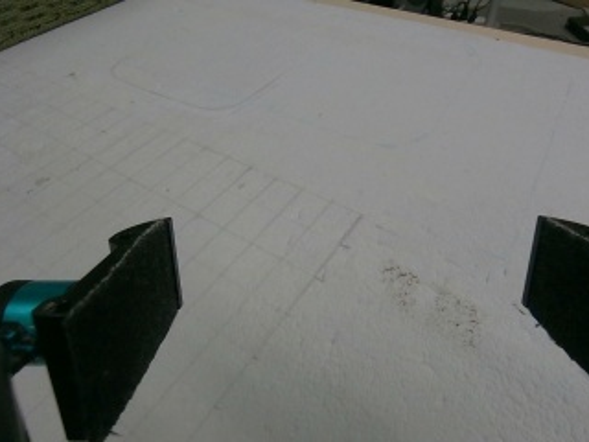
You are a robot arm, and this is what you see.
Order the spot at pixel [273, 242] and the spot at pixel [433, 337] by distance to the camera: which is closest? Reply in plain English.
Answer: The spot at pixel [433, 337] is the nearer one.
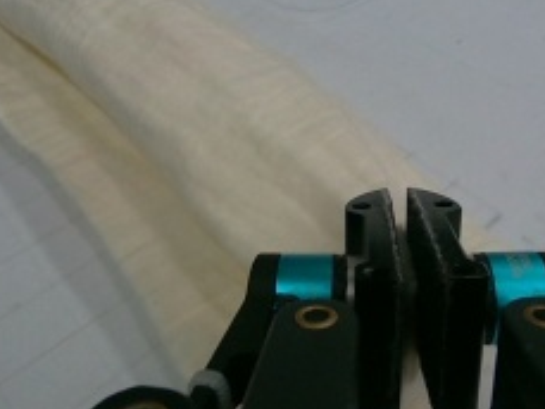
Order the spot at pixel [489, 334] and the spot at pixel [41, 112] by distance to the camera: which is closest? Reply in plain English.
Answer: The spot at pixel [489, 334] is the nearer one.
